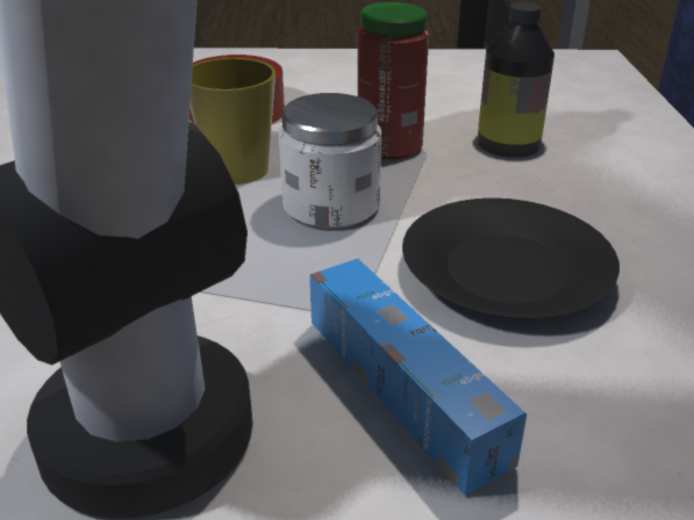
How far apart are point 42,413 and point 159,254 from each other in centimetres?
14.8

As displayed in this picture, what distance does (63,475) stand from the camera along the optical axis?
0.408 metres

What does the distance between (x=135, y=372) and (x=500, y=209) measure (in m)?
0.380

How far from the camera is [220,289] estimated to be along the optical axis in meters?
0.595

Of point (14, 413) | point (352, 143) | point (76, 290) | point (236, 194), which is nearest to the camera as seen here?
point (76, 290)

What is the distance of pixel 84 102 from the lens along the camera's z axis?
28.9cm

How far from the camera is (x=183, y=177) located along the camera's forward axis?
356 mm

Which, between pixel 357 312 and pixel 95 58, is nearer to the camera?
pixel 95 58

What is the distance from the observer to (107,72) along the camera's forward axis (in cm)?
28.1

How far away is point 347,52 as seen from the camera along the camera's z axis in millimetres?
1057

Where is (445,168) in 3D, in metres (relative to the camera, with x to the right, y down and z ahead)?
(0.101, -0.093, 0.766)

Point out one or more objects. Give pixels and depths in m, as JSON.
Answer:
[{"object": "plate", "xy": [510, 258], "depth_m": 0.624}, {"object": "cup", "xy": [235, 113], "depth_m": 0.685}, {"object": "jar", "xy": [394, 73], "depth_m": 0.723}]

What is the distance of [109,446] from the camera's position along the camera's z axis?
419 mm

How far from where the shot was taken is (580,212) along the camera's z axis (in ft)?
2.274

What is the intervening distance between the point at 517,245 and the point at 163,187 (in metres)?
0.377

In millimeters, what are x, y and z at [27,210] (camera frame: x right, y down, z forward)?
(-135, -21, 328)

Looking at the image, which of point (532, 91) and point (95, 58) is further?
point (532, 91)

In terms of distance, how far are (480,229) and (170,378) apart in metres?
0.336
